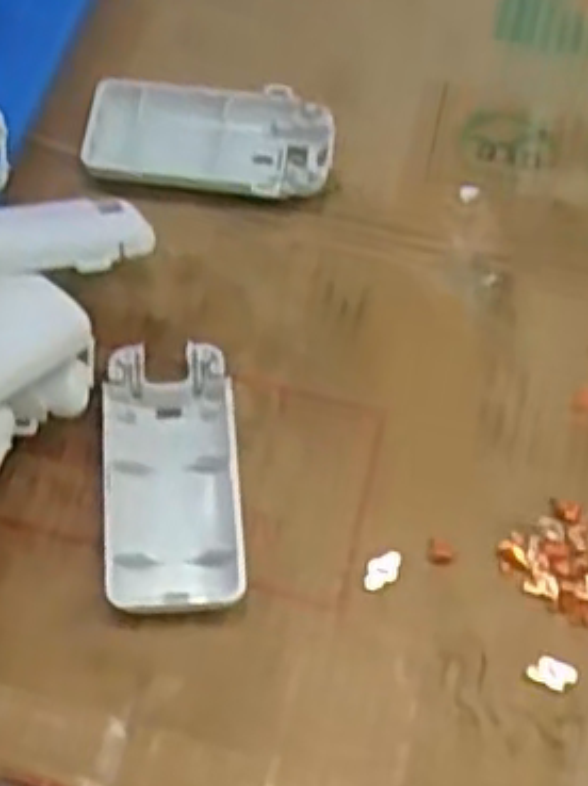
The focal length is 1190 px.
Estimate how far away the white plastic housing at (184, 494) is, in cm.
41.2
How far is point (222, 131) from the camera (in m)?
0.466
